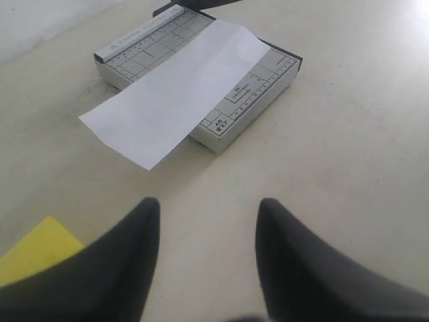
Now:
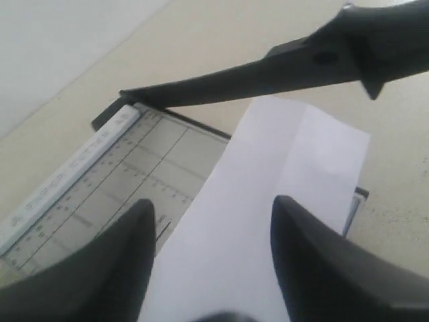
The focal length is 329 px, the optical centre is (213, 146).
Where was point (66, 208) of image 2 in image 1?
[139, 48]
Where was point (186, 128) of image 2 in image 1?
[211, 21]
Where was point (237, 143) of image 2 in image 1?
[240, 31]
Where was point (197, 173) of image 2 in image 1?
[214, 42]
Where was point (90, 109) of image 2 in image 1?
[146, 12]
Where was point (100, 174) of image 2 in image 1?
[159, 36]
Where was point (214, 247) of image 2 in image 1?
[219, 71]
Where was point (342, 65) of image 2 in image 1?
out of view
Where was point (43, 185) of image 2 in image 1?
[126, 34]
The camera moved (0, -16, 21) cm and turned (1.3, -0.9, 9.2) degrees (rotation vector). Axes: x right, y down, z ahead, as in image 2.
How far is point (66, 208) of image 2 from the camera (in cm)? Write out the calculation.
Match in image 1: (139, 48)
Lens distortion: small
Corrected for the turn = (139, 48) rotated by (-1.3, 0.9, -9.2) degrees = (131, 69)
Parallax in y = 69 - 208 = -139 px
Pixels from centre = 69 - 146 = -77 px
Depth = (focal length * move down - pixels from centre * move ahead) / parallax = (329 * (-16) - (-77) * 21) / (-139) = (-5264 - (-1617)) / (-139) = -3647 / (-139) = 26.2 cm
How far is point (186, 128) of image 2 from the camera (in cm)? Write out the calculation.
Match in image 1: (211, 21)
Lens distortion: small
Corrected for the turn = (211, 21) rotated by (-1.3, 0.9, -9.2) degrees = (197, 31)
Parallax in y = 31 - 128 = -97 px
Pixels from centre = 31 - 146 = -115 px
Depth = (focal length * move down - pixels from centre * move ahead) / parallax = (329 * (-16) - (-115) * 21) / (-97) = (-5264 - (-2415)) / (-97) = -2849 / (-97) = 29.4 cm
